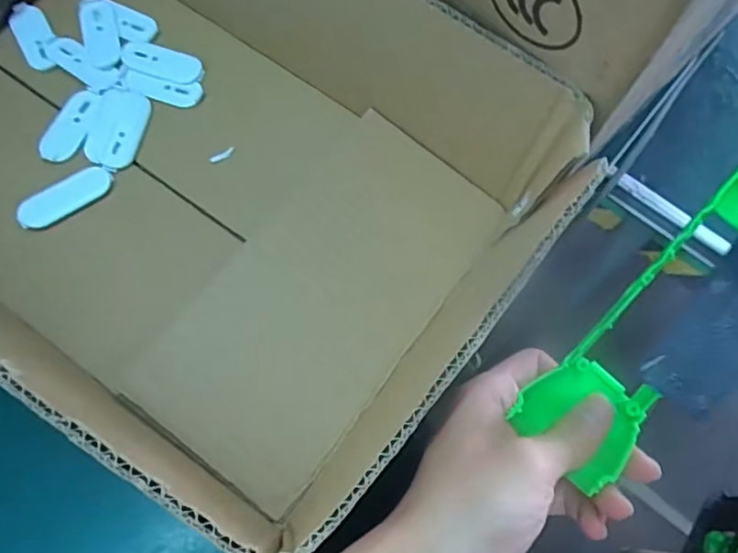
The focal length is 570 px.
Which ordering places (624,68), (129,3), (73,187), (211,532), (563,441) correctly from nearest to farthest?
(211,532) < (624,68) < (563,441) < (73,187) < (129,3)

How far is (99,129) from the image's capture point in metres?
0.319

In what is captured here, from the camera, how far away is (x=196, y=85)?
33.2cm

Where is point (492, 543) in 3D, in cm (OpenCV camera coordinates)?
(4.7, 10.2, 21.7)

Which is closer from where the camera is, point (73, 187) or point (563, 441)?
point (563, 441)

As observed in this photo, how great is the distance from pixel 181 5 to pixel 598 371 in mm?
319

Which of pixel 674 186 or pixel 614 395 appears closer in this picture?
pixel 614 395

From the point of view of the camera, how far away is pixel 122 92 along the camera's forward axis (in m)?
0.330

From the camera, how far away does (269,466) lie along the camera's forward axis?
0.840ft

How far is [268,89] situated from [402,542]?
0.248m

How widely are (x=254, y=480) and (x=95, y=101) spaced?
9.09 inches

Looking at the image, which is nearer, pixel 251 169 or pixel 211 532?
pixel 211 532

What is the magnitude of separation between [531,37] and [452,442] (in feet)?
0.578

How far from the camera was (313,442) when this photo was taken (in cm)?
26.3

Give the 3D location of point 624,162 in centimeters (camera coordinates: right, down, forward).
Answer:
(16.8, -7.5, 37.4)

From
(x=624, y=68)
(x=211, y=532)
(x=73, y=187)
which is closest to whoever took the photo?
(x=211, y=532)

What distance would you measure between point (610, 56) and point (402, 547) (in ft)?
0.675

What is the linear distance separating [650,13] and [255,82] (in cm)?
21.3

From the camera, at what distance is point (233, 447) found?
25.2 centimetres

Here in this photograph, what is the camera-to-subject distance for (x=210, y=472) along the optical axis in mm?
247

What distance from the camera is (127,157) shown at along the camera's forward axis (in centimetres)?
31.6

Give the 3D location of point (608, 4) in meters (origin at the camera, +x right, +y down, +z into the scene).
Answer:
(0.086, -0.098, 0.205)

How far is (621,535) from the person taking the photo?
0.968 meters
